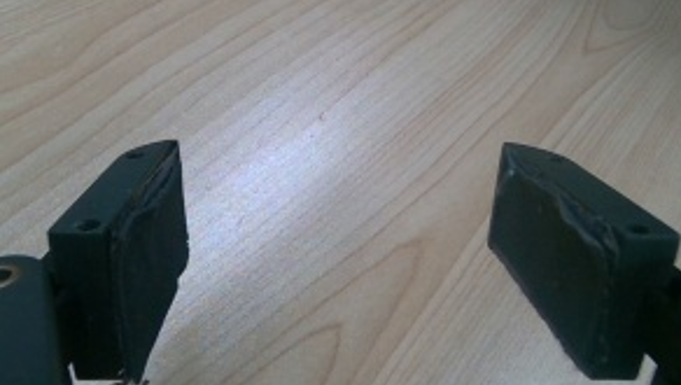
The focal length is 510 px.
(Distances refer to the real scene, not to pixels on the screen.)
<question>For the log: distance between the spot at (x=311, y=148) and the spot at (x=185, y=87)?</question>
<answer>4.8cm.</answer>
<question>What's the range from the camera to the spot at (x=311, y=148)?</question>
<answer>17.1cm.</answer>
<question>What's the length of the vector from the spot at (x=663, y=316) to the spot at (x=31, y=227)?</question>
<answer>14.4cm.</answer>
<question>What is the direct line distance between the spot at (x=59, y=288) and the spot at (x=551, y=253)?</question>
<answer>8.0cm.</answer>
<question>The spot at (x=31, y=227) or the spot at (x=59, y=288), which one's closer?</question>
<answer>The spot at (x=59, y=288).</answer>
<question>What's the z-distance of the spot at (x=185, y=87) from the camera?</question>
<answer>17.0cm.</answer>
